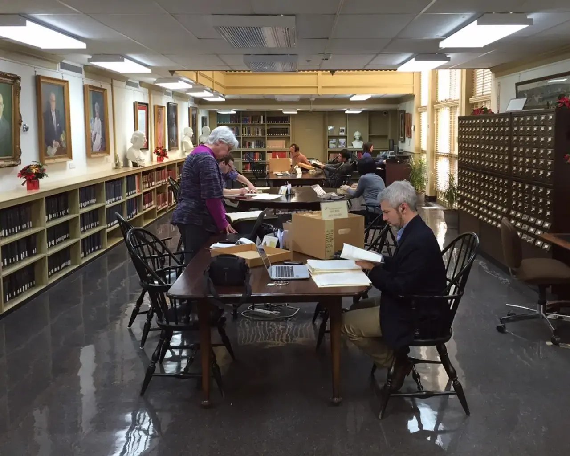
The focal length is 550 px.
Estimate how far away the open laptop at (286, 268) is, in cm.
310.7
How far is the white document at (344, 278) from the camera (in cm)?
296.7
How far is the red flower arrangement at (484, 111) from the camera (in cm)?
698.6
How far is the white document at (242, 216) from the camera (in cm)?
498.0
